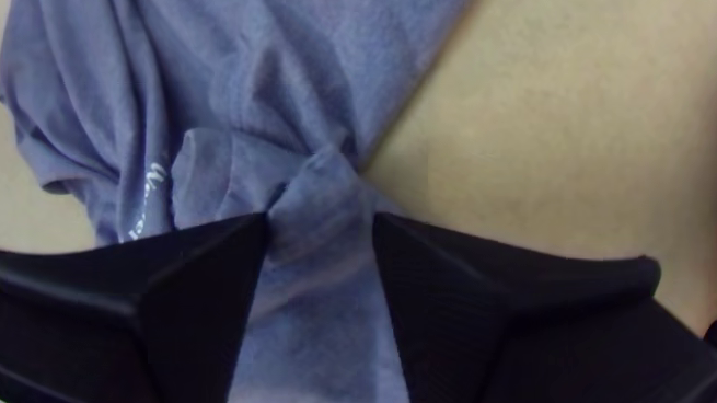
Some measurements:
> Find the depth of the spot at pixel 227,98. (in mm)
About 137 mm.
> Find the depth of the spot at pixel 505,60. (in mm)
About 134 mm.
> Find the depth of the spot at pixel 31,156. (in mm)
About 149 mm.
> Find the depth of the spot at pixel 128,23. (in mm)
About 138 mm.
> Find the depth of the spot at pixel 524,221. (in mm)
About 147 mm.
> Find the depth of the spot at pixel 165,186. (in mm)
About 141 mm.
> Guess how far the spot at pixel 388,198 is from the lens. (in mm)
About 150 mm.
